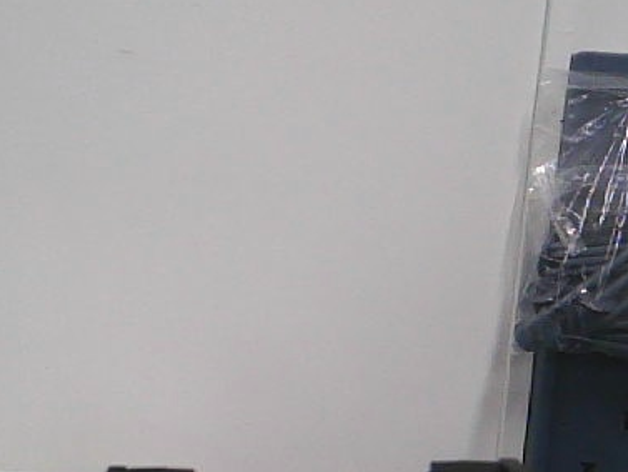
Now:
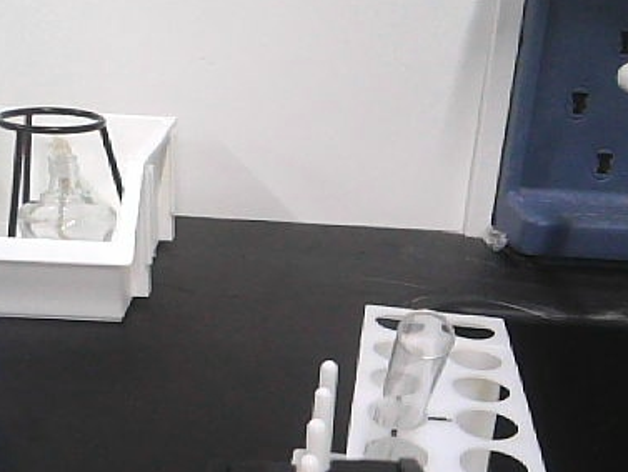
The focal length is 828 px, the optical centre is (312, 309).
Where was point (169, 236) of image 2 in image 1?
out of view
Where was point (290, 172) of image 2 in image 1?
out of view
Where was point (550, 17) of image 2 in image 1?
[555, 398]
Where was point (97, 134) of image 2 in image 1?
out of view
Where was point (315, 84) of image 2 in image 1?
[340, 443]
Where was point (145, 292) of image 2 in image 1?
out of view
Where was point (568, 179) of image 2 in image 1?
out of view
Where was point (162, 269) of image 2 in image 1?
out of view
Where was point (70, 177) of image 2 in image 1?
out of view
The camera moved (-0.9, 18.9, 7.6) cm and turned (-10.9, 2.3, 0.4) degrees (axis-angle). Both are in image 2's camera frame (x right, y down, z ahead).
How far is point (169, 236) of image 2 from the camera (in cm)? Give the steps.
Same point in image 1: out of view, so can't triangulate
Depth by eye ≈ 76.5 cm
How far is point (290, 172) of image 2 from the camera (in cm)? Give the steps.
Same point in image 1: out of view, so can't triangulate
Depth by eye ≈ 83.0 cm
